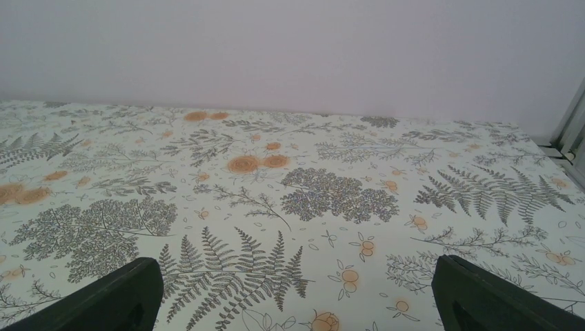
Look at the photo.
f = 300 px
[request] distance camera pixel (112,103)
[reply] Along the camera's viewing axis, pixel (112,103) is 56.6 cm out.
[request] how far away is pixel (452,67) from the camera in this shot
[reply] Pixel (452,67) appears at a camera distance of 41.3 cm.
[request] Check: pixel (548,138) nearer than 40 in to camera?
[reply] yes
